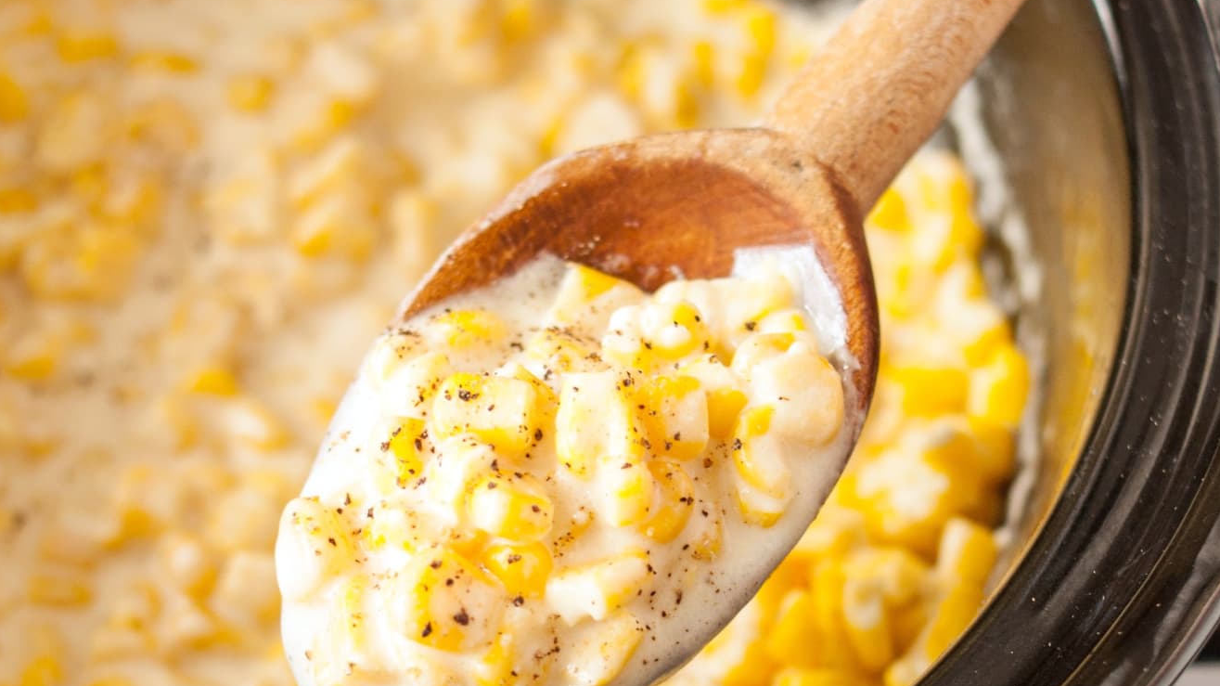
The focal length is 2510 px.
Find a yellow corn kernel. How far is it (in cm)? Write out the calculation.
Pixel: (494, 410)
Edges: (432, 405), (552, 417)
Size in the image = sqrt((552 - 432)^2 + (417 - 405)^2) = 121 px
Real size ≈ 1.0 cm
Distance = focal length * real size / size in the image = 2510 * 1.0 / 121 = 20.7 cm
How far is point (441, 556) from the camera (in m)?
0.203
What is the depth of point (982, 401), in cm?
27.3
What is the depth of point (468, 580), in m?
0.202
